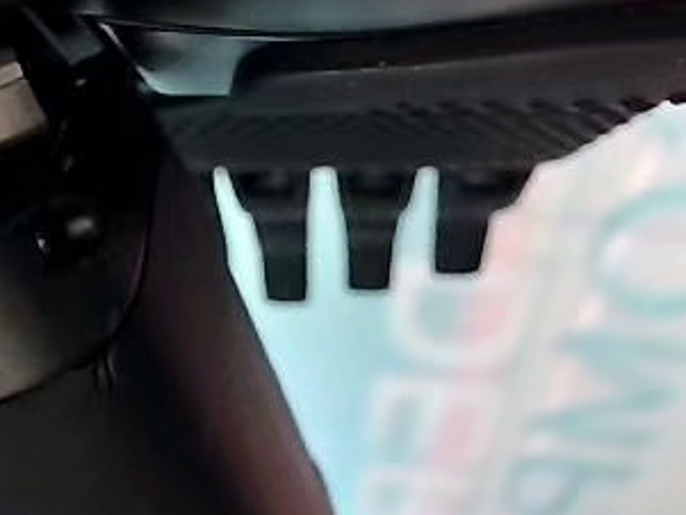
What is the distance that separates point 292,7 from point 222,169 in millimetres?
31

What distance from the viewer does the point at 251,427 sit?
0.071m

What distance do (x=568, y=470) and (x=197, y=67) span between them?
0.659 metres

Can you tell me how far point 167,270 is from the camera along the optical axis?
6.4cm

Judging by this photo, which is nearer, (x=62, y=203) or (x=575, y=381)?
(x=62, y=203)

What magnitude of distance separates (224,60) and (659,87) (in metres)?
0.038

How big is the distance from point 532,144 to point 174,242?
3.8 cm

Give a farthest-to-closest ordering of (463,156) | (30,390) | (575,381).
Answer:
(575,381) → (463,156) → (30,390)

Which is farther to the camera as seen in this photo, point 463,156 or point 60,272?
point 463,156

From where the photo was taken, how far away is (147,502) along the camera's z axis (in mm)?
63

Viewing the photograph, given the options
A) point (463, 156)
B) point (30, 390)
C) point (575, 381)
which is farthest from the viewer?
point (575, 381)

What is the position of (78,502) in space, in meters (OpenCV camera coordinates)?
(-0.025, 0.023, 0.060)

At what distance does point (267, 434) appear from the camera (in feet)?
0.242

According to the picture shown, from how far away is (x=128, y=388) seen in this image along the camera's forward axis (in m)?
0.059

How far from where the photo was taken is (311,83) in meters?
0.066

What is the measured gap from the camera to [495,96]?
0.067 m

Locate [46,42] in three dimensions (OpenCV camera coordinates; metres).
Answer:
(-0.024, -0.017, 0.057)

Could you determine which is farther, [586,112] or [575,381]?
[575,381]

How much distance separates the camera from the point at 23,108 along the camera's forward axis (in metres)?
0.057

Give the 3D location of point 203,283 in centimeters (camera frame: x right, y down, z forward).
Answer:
(-1.4, 0.3, 6.9)

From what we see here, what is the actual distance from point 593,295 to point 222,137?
21.71 inches

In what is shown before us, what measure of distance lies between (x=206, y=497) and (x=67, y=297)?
2.5 centimetres

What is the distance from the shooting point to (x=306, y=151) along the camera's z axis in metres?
0.079
